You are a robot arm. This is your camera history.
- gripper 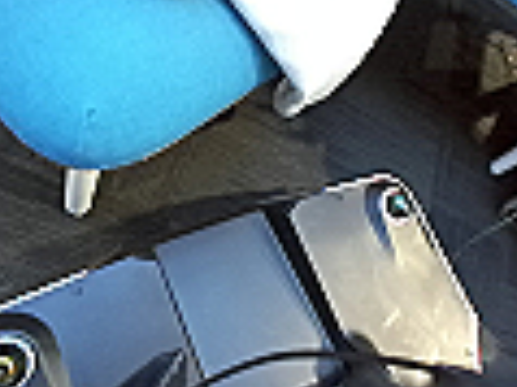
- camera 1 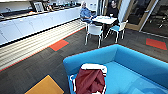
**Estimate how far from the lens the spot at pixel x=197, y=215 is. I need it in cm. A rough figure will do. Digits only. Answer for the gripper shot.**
76

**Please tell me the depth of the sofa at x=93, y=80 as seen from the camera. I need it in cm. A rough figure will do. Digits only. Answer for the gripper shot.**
29

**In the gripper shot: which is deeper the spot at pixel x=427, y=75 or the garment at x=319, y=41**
spot at pixel x=427, y=75

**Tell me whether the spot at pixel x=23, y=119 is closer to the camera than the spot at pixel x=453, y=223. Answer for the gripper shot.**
Yes

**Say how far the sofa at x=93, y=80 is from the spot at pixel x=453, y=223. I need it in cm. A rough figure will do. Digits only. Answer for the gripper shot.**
103

